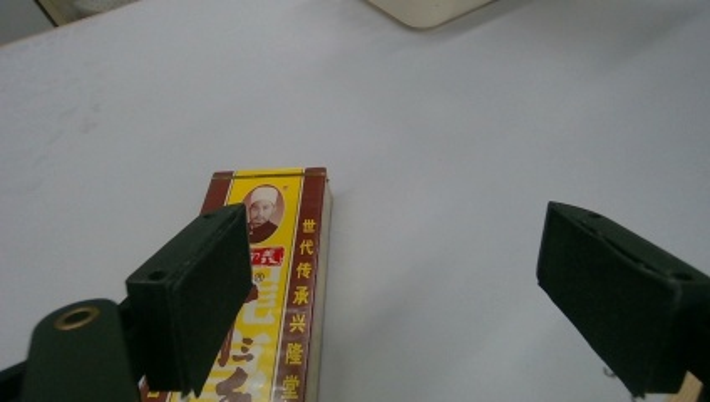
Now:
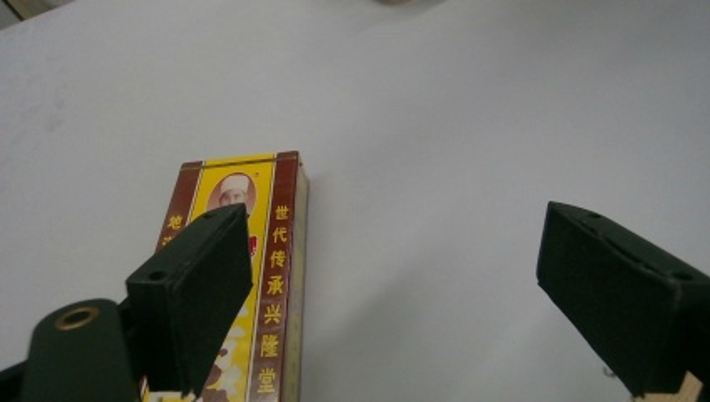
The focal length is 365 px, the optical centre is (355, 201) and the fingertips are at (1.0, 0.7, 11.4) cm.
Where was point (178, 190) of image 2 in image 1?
[209, 198]
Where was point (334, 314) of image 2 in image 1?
[351, 323]
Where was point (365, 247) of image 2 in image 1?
[385, 262]
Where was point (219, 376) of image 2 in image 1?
[244, 380]
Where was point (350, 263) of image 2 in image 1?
[370, 278]
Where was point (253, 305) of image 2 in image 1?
[279, 314]
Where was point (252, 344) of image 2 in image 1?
[277, 351]
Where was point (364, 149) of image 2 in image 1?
[386, 169]
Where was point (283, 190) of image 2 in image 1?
[311, 204]
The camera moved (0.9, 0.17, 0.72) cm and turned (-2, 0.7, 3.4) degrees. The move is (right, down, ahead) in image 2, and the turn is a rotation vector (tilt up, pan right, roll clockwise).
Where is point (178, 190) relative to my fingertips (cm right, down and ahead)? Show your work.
Same point in image 1: (209, 198)
Lens distortion: small
Without the rotation = (209, 198) rotated by (2, -0.7, -3.4) degrees = (203, 194)
Parallax in x = 203 - 178 = 25 px
Pixels from centre = 203 - 355 = -152 px
Depth = (focal length * move right - pixels from centre * move ahead) / parallax = (365 * 0.9 - (-152) * 0.72) / 25 = (328.5 - (-109.44)) / 25 = 437.94 / 25 = 17.5 cm
Right of the camera = (x - centre x) * depth / focal length = (178 - 355) * 17.5 / 365 = -8.5 cm
Down from the camera = (y - centre y) * depth / focal length = (190 - 201) * 17.5 / 365 = -0.5 cm
Offset = (right, down, depth) - fingertips = (-8.5, -0.5, 17.5) - (1.0, 0.7, 11.4) = (-9.5, -1.2, 6.1) cm
Would closing now pinch that exact spot? no
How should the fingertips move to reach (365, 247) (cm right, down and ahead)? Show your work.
Same point in image 1: (385, 262)
Lens distortion: small
Without the rotation = (385, 262) rotated by (2, -0.7, -3.4) degrees = (384, 247)
Parallax in x = 384 - 365 = 19 px
Pixels from centre = 384 - 355 = 29 px
Depth = (focal length * move right - pixels from centre * move ahead) / parallax = (365 * 0.9 - 29 * 0.72) / 19 = (328.5 - 20.88) / 19 = 307.62 / 19 = 16.2 cm
Right of the camera = (x - centre x) * depth / focal length = (365 - 355) * 16.2 / 365 = 0.4 cm
Down from the camera = (y - centre y) * depth / focal length = (247 - 201) * 16.2 / 365 = 2.0 cm
Offset = (right, down, depth) - fingertips = (0.4, 2.0, 16.2) - (1.0, 0.7, 11.4) = (-0.6, 1.3, 4.8) cm
Would closing now pinch that exact spot? no
